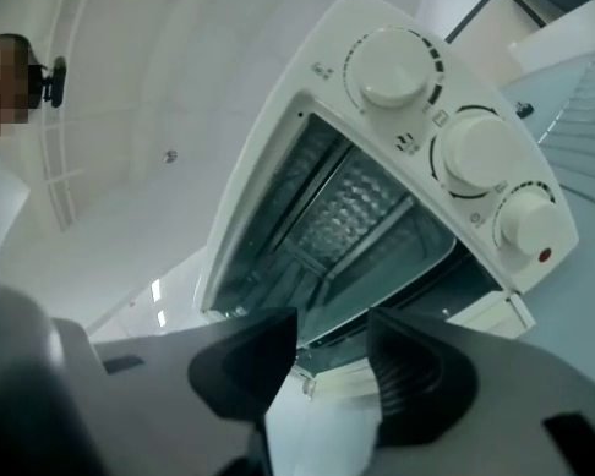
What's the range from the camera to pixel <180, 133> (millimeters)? That's 2591 mm.
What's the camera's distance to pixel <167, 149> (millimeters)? It's about 2591 mm away.
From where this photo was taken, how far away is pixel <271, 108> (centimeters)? About 10.0 cm.
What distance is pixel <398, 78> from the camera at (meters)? It's 0.059 m away.
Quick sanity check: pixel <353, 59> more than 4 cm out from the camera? Yes.
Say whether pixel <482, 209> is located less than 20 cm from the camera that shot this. Yes.
